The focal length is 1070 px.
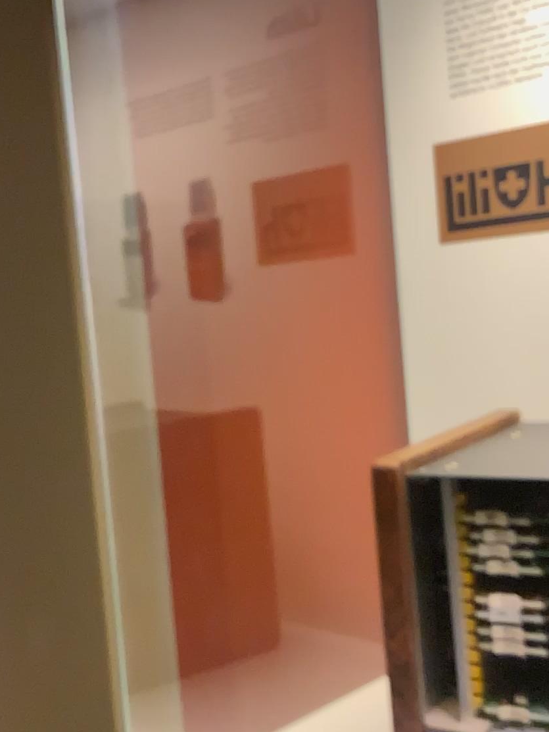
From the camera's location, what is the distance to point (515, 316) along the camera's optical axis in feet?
4.66

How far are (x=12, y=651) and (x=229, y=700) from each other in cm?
50

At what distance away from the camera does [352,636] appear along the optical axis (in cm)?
170

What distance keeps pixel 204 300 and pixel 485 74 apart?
0.61 metres

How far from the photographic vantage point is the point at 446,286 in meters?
1.49

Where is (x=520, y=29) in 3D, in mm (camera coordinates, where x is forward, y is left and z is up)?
(1378, -314, 430)

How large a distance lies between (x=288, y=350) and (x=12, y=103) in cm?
72

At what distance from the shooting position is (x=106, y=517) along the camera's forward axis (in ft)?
5.15

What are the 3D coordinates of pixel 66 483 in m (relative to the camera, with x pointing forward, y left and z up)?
(1.98, 0.39, -0.22)

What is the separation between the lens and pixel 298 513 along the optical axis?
5.96ft

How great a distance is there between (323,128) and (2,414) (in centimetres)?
89

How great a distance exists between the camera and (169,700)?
2.06 meters

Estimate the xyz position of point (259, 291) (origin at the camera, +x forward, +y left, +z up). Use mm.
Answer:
(1736, 25, 122)

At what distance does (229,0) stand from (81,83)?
14.0 inches

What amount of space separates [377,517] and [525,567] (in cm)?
14

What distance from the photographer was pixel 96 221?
1941mm

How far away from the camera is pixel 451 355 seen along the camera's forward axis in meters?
1.51

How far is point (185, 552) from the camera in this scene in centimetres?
199
